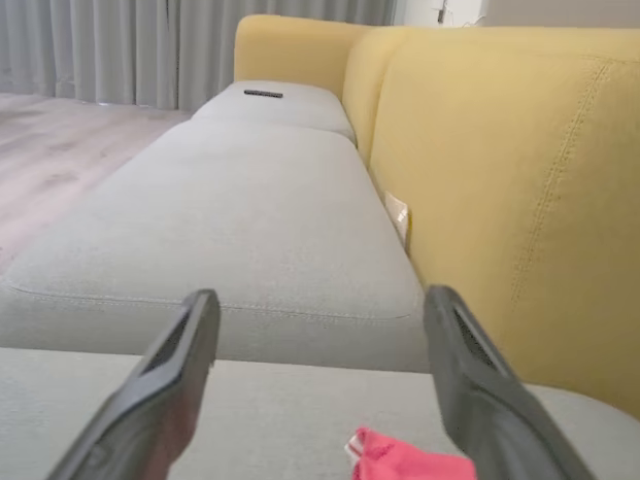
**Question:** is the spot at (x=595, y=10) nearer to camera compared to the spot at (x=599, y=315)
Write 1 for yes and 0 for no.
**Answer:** 0

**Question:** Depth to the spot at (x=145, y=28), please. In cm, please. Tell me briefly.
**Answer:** 347.8 centimeters.

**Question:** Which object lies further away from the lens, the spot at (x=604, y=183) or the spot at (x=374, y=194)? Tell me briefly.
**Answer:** The spot at (x=374, y=194).

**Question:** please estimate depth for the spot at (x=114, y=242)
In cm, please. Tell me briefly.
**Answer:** Roughly 66.5 centimeters.

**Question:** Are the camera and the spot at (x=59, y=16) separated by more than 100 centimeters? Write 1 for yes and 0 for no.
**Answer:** 1

